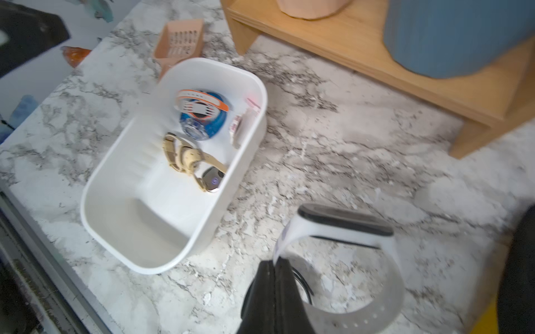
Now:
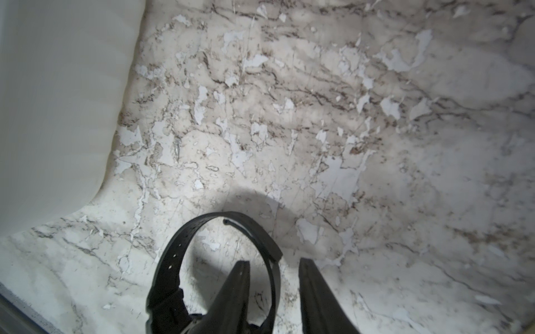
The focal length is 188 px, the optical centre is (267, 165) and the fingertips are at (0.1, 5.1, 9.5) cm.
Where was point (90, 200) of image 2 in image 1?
[200, 251]
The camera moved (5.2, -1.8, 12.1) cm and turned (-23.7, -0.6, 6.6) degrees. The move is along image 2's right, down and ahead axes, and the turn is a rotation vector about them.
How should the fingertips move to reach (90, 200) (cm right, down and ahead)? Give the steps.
Match in image 1: (200, 251)
Lens distortion: small
Without the rotation = (200, 251) rotated by (23.7, 0.6, -6.6) degrees = (214, 174)
Parallax in x = 214 - 90 = 124 px
Pixels from centre = 214 - 267 = -53 px
Depth = (focal length * move right - pixels from centre * move ahead) / parallax = (188 * 5.2 - (-53) * 12.1) / 124 = (977.6 - (-641.3)) / 124 = 1618.9 / 124 = 13.1 cm
Right of the camera: about -12.4 cm
Down from the camera: about 2.3 cm
Offset = (right, down, depth) - fingertips = (-12.4, 2.3, 13.1) - (0.1, 5.1, 9.5) = (-12.5, -2.8, 3.6) cm
If I closed now, would that point be between the fingertips? no
